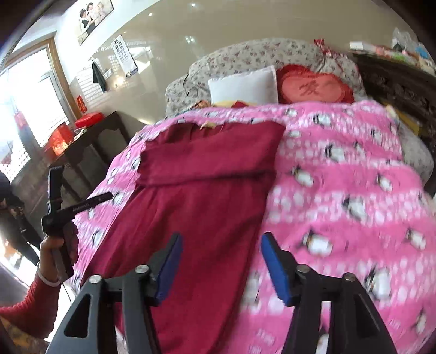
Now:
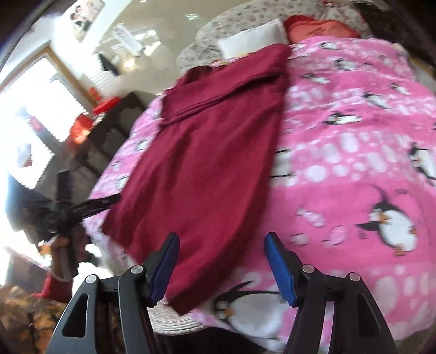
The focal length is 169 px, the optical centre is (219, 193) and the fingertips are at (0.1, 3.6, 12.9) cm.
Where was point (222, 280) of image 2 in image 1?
out of view
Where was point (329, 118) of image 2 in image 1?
[303, 238]
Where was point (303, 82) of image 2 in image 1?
[288, 182]
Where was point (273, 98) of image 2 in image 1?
[254, 204]
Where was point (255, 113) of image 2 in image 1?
[234, 222]
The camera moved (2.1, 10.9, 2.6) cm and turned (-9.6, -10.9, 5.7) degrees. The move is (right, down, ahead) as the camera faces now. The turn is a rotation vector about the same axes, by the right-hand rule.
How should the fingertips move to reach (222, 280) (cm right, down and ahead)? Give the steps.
Same point in image 1: out of view, so can't triangulate
Depth by eye ≈ 11.4 cm
Right of the camera ≈ 0.2 cm
Down from the camera ≈ 6.5 cm
Offset = (right, down, depth) - fingertips = (0.2, 6.5, 11.4) - (0.1, 3.6, 12.9) = (0.1, 2.9, -1.5) cm
If I closed now, would that point be between the fingertips? no
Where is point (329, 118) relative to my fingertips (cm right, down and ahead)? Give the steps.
Same point in image 1: (303, 238)
Lens distortion: too large to triangulate
Depth by eye ≈ 15.9 cm
Right of the camera ≈ 13.6 cm
Down from the camera ≈ -9.2 cm
Offset = (right, down, depth) - fingertips = (13.6, -9.2, 15.9) - (0.1, 3.6, 12.9) = (13.5, -12.8, 3.0) cm
If I closed now, would that point be between the fingertips? no
